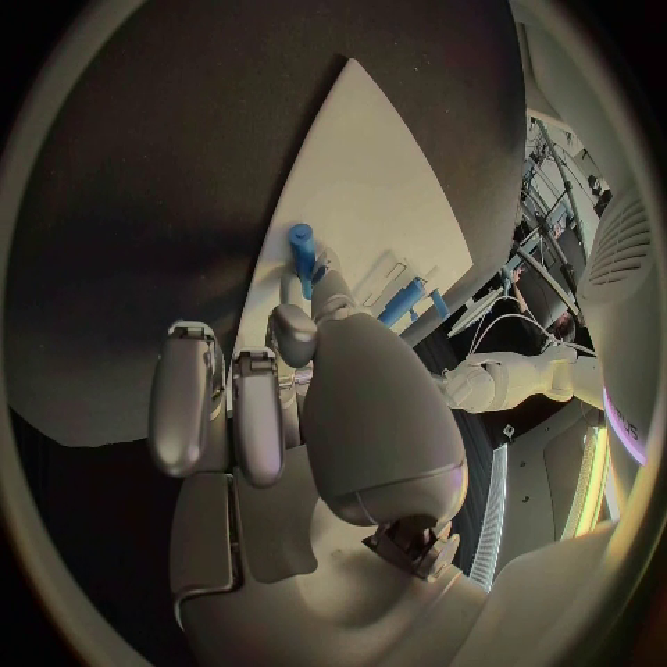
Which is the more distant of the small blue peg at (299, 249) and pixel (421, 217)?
Pixel (421, 217) lies farther out.
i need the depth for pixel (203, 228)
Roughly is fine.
Around 8cm.
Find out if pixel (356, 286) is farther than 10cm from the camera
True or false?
true
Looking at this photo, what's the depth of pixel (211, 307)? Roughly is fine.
The camera is 12cm from pixel (211, 307).
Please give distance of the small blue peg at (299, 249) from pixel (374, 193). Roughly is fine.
Around 6cm, point to point.
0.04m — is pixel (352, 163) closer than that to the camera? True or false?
false
